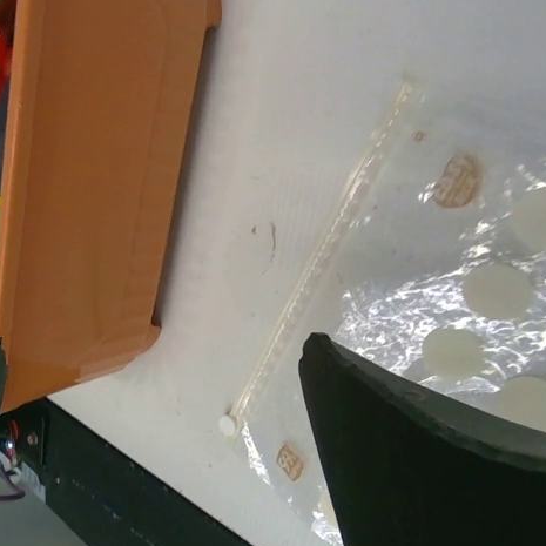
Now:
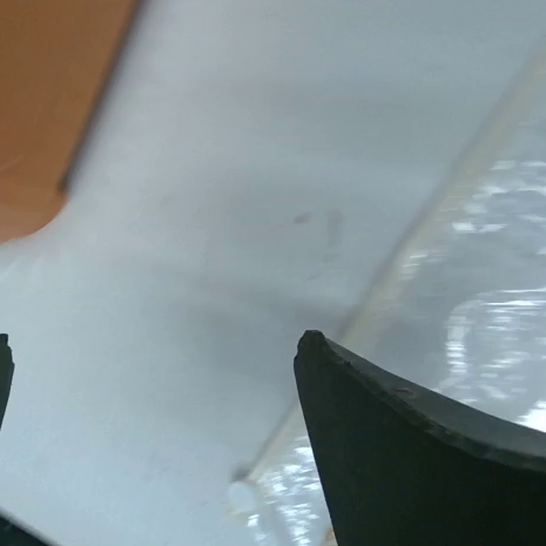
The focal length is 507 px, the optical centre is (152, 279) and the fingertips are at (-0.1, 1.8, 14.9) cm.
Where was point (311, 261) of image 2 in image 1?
[261, 262]
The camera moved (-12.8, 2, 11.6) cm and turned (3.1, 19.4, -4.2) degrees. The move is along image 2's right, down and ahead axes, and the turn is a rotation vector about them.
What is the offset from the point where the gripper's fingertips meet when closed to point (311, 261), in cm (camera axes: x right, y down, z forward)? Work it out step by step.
Match in image 1: (261, 262)
Lens distortion: small
Corrected for the turn = (261, 262) rotated by (-3.1, -19.4, 4.2) degrees = (87, 291)
Shift in x = 87 − 311 = -224 px
Pixels from centre = 87 − 152 = -65 px
Depth = (focal length × move right − pixels from centre × move ahead) ÷ shift = (507 × (-12.8) − (-65) × 11.6) ÷ (-224) = (-6489.6 − (-754)) ÷ (-224) = -5735.6 ÷ (-224) = 25.6 cm
Right of the camera = (x − centre x) × depth ÷ focal length = (311 − 152) × 25.6 ÷ 507 = 8.0 cm
Down from the camera = (y − centre y) × depth ÷ focal length = (261 − 279) × 25.6 ÷ 507 = -0.9 cm
From the fingertips = (right, down, depth) − fingertips = (8.0, -0.9, 25.6) − (-0.1, 1.8, 14.9) = (8.1, -2.7, 10.7) cm
If I closed now, would that point be between the fingertips? no
